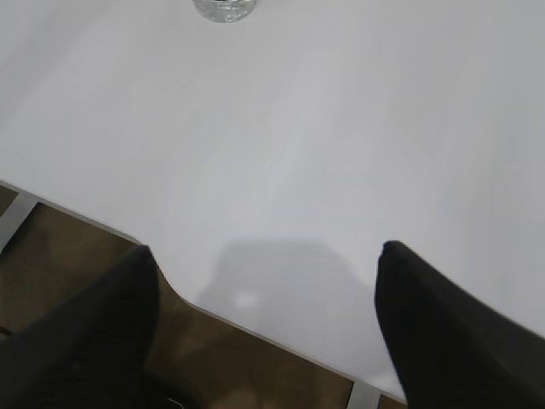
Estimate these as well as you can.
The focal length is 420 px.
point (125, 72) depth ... 33.5 centimetres
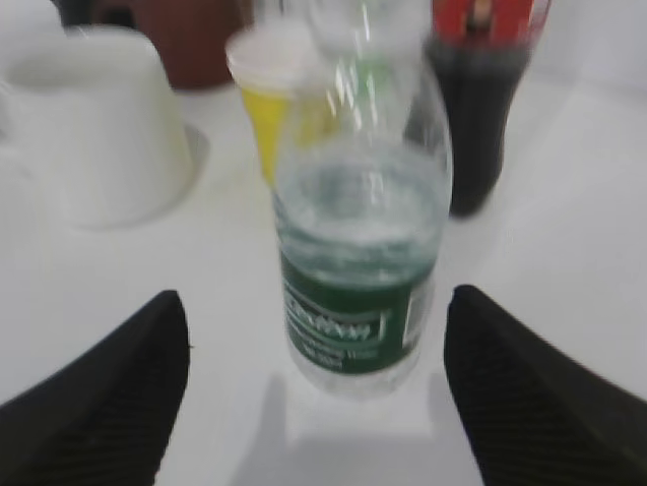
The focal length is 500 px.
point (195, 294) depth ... 25.8 centimetres
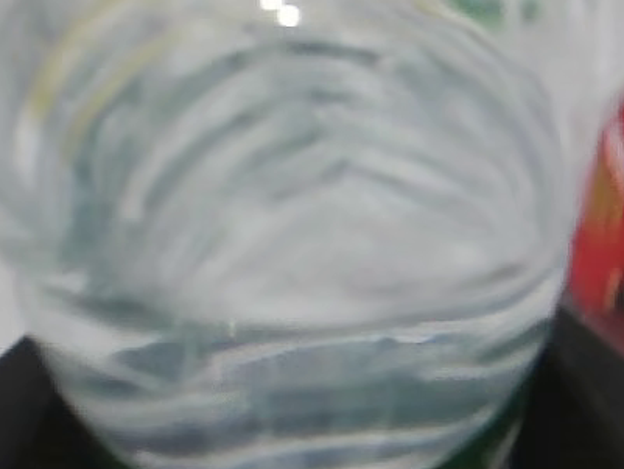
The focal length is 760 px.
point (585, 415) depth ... 8.1 centimetres
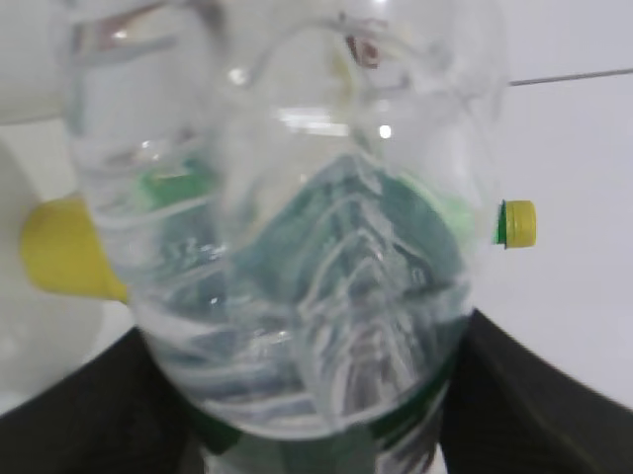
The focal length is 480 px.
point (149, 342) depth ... 9.0 centimetres
